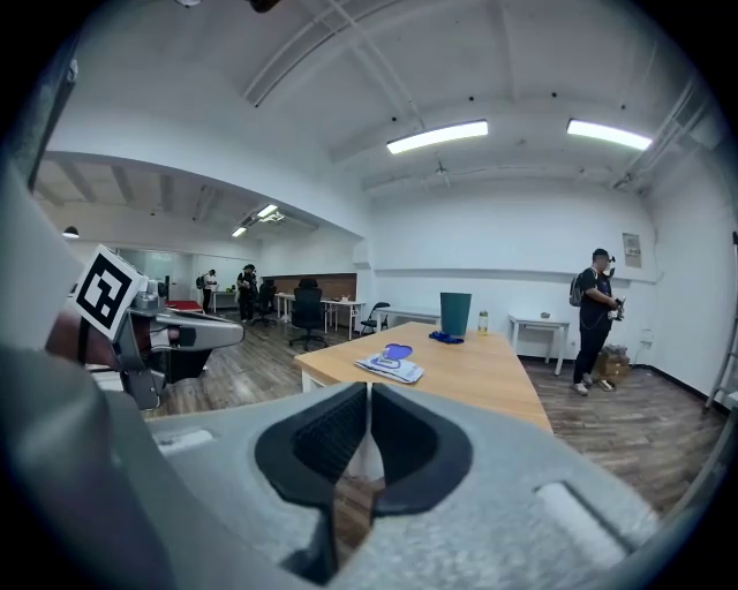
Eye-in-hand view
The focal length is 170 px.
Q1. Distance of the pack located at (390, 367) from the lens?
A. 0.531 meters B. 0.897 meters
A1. A. 0.531 meters

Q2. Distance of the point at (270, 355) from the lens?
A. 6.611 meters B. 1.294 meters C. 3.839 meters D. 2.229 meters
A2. D. 2.229 meters

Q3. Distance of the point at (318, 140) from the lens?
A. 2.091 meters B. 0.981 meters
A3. A. 2.091 meters

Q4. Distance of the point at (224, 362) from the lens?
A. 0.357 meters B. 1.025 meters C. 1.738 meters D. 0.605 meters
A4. C. 1.738 meters

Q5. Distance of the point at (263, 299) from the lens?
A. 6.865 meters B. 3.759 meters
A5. B. 3.759 meters

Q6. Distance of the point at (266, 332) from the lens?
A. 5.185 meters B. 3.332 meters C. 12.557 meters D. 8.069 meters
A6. B. 3.332 meters

